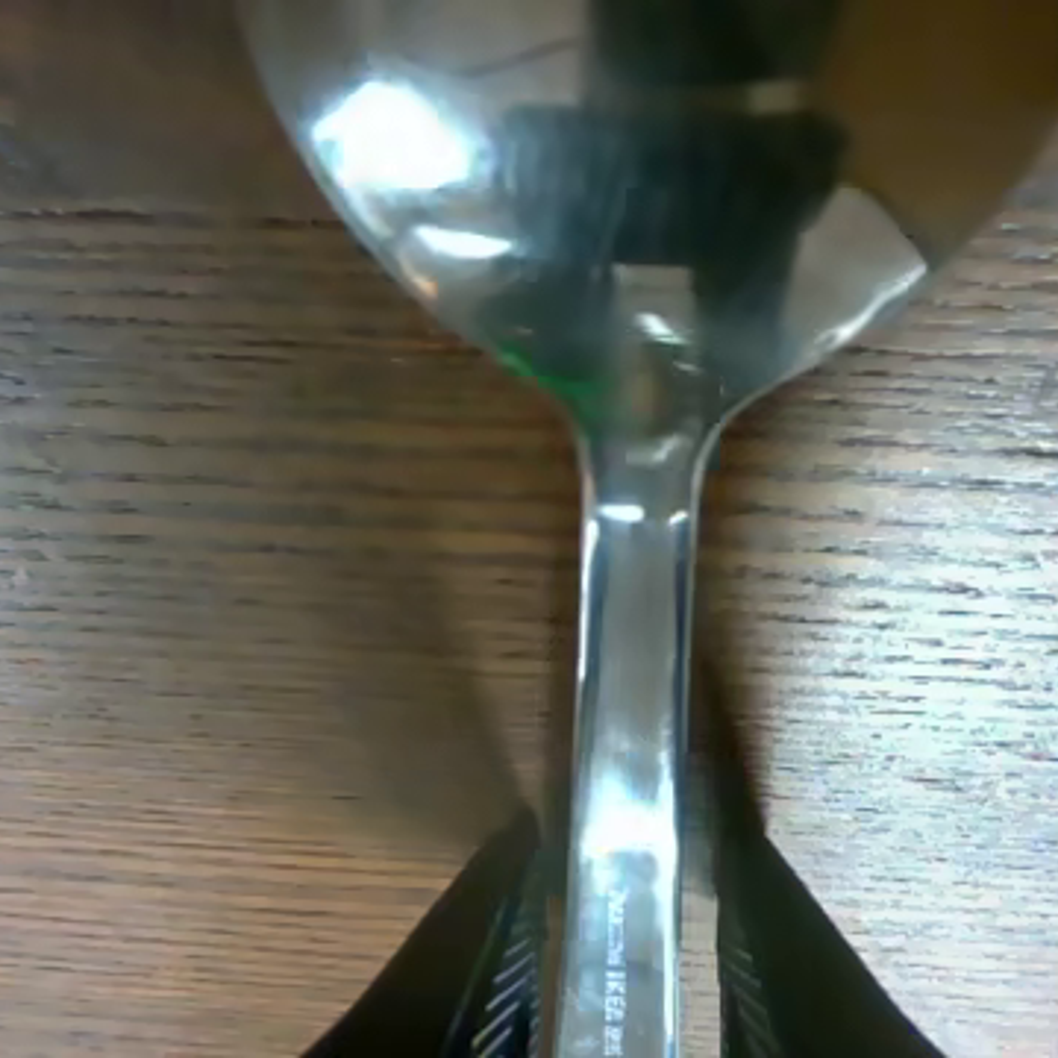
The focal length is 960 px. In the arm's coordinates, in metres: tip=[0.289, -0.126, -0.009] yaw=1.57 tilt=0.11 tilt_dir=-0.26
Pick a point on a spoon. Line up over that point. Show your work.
Spoon: at (662, 186)
Spot straight below the gripper: (615, 875)
Error right in the picture ~ 0.003 m
Error up in the picture ~ 0.066 m
Picture right, in the arm's axes = (cos(yaw), sin(yaw)) = (cos(1.57), sin(1.57)) = (0.001, 1.000)
Picture up, in the arm's axes = (-sin(yaw), cos(yaw)) = (-1.000, 0.001)
Move = error right * picture right + error up * picture up = 0.003 * (0.001, 1.000) + 0.066 * (-1.000, 0.001) = (-0.066, 0.003) m
New position = tip + move = (0.289, -0.126) + (-0.066, 0.003) = (0.223, -0.123) m
Length of the move = sqrt((-0.066)**2 + 0.003**2) = 0.066 m
Lined up before moving (within 0.02 m)? 0.066 >= 0.02, so no
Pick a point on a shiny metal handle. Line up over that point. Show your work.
Shiny metal handle: at (642, 471)
Spot straight below the gripper: (615, 875)
Error right in the picture ~ 0.002 m
Error up in the picture ~ 0.046 m
Picture right, in the arm's axes = (cos(yaw), sin(yaw)) = (cos(1.57), sin(1.57)) = (0.001, 1.000)
Picture up, in the arm's axes = (-sin(yaw), cos(yaw)) = (-1.000, 0.001)
Move = error right * picture right + error up * picture up = 0.002 * (0.001, 1.000) + 0.046 * (-1.000, 0.001) = (-0.046, 0.002) m
New position = tip + move = (0.289, -0.126) + (-0.046, 0.002) = (0.243, -0.124) m
Length of the move = sqrt((-0.046)**2 + 0.002**2) = 0.046 m
Lined up before moving (within 0.02 m)? 0.046 >= 0.02, so no
